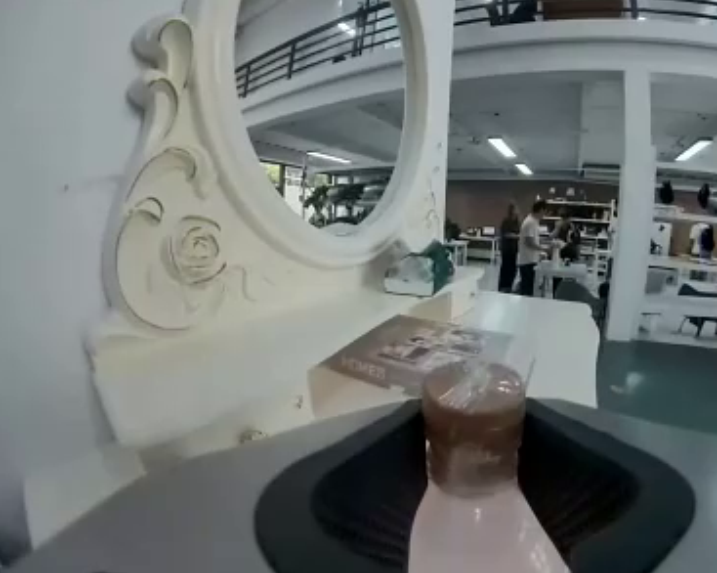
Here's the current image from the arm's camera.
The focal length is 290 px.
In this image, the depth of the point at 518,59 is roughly 1.81 m.
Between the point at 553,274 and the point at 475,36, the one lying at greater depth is the point at 553,274.
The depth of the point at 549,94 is 2.13 m.
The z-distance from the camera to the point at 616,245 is 1.65 m.
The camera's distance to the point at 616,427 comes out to 0.05 m.
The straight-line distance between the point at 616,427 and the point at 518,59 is 2.89 m.
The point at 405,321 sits 0.51 m from the camera.
